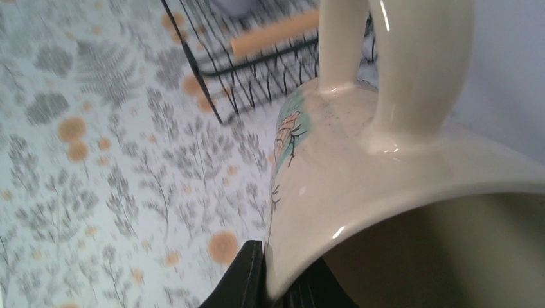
Of the point at (173, 279) and the point at (45, 55), the camera is closer to the point at (173, 279).
In camera coordinates, the point at (60, 44) has a depth of 0.464 m.
Measured in 3D, the distance from the point at (42, 67) to the point at (173, 279) is 0.405 m.
From the lens, the point at (64, 260) is about 0.350 m away.
From the viewpoint of this photo, the point at (155, 169) is 0.398 m away.
The distance from the camera to the point at (164, 153) is 0.406 m.
